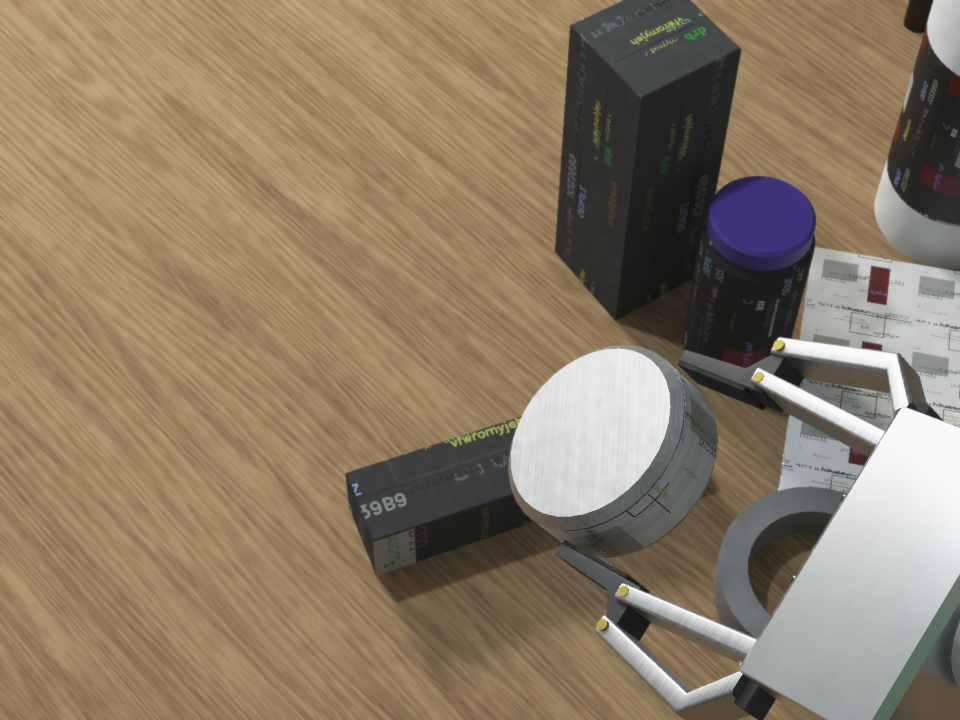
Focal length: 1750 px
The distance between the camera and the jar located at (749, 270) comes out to 940 mm.
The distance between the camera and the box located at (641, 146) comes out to 932 mm.
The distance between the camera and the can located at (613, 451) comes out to 697 mm.
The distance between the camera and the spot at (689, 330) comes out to 1016 mm.
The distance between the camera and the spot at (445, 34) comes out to 1198 mm.
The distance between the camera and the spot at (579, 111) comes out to 968 mm.
